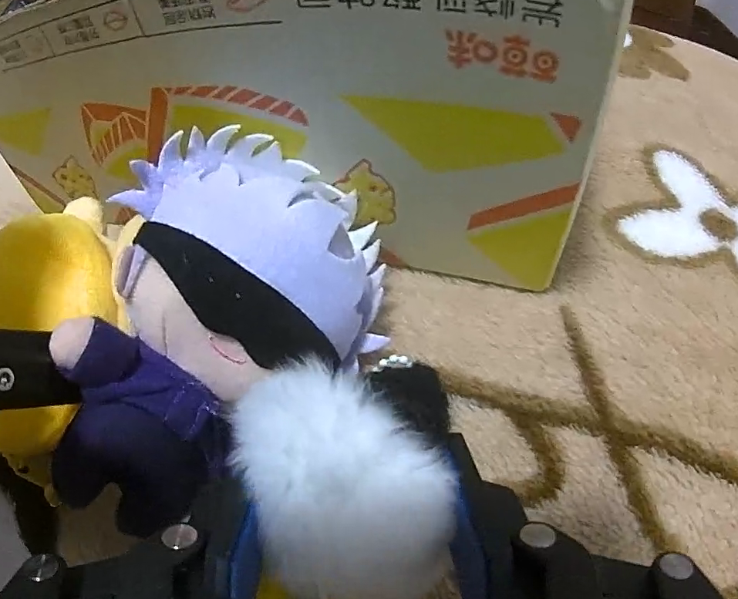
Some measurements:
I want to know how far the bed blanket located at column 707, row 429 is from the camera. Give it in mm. Estimated at 116 millimeters.
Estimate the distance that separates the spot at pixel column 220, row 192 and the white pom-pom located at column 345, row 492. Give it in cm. Straight line: 7.7 centimeters.
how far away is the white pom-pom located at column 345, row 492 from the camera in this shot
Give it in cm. Estimated at 7.9 centimeters.
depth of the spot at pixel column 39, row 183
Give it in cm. That's 17.7 centimeters.
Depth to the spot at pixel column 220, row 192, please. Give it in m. The camera is 0.113 meters from the spot at pixel column 220, row 192.
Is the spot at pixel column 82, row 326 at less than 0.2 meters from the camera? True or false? True.
